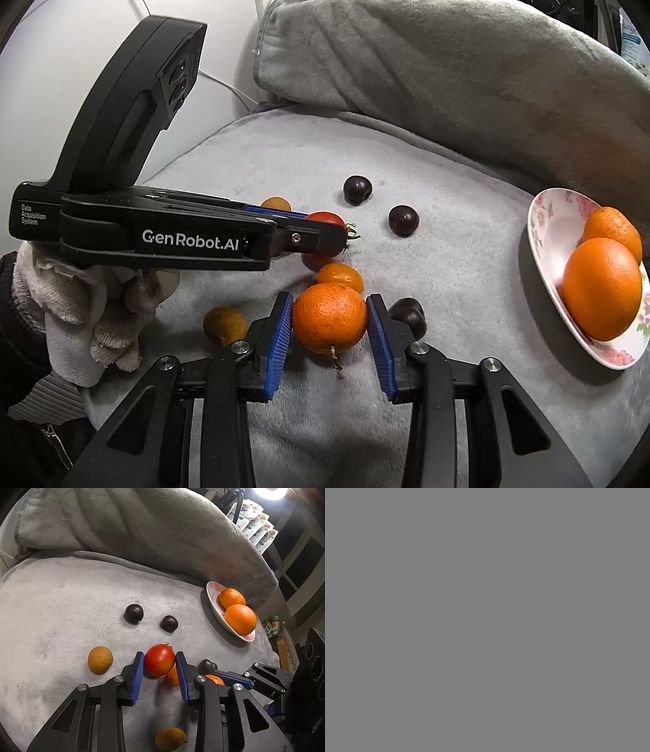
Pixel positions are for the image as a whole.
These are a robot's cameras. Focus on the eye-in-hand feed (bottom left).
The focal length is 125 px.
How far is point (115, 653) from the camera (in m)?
0.13
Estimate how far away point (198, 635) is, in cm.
19.7
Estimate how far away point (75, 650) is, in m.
0.11
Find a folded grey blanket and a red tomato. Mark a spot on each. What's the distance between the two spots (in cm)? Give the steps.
Folded grey blanket: at (142, 529), depth ≈ 16.7 cm
Red tomato: at (159, 659), depth ≈ 10.9 cm
Gap across the image ≈ 19.5 cm
Depth gap = 16.7 - 10.9 = 5.8 cm
Straight-line distance = √(gap across the image² + depth gap²) = √(19.5² + 5.8²) = 20.3 cm
